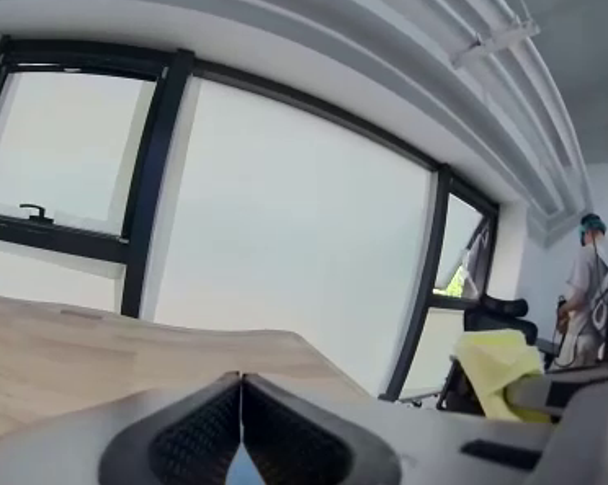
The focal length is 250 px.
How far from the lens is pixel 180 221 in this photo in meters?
0.962

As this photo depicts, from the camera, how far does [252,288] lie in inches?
44.45

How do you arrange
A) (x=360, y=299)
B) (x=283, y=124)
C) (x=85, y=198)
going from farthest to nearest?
(x=360, y=299) → (x=283, y=124) → (x=85, y=198)

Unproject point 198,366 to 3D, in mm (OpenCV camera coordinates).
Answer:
(-212, 266, 452)

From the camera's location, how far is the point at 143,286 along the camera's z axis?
0.815 metres

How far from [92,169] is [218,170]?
0.552 meters

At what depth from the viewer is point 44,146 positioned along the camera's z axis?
2.111ft

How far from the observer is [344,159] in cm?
132.3

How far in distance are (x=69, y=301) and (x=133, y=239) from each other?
1.402ft

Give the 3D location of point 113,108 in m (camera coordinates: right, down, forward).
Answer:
(-0.766, -0.594, 0.772)

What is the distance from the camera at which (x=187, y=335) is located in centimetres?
58.0

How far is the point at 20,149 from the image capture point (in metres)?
0.583

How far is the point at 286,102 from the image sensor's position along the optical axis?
113.4 centimetres

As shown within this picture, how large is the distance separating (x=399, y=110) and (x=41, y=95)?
65.29 inches

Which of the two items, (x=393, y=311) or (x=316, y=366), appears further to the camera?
(x=393, y=311)

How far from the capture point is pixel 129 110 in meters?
0.806

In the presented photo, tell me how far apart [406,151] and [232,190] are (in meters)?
1.067

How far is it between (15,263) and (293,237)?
129.4 centimetres

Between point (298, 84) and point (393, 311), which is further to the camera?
point (393, 311)

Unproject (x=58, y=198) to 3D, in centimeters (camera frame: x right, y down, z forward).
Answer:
(-100.1, -20.4, 69.8)

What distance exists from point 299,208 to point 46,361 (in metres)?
1.117

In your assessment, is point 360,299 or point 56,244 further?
point 360,299

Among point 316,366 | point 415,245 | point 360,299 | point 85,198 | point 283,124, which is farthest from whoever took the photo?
point 415,245
